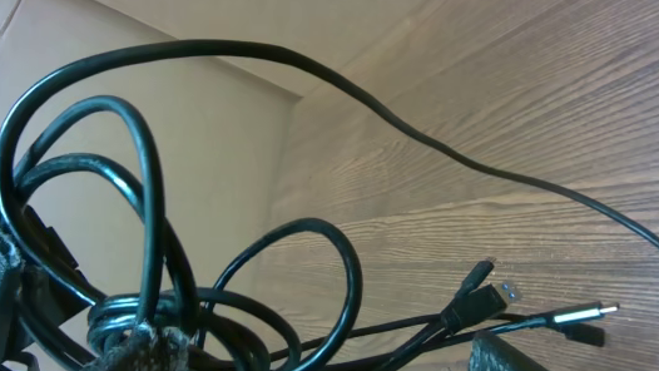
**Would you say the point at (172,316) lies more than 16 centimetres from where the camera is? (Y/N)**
N.

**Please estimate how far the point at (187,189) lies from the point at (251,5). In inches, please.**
17.6

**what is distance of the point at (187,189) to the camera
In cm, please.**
98.2

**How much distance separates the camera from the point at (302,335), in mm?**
722

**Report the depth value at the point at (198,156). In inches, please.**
39.8

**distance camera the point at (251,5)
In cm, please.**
80.1

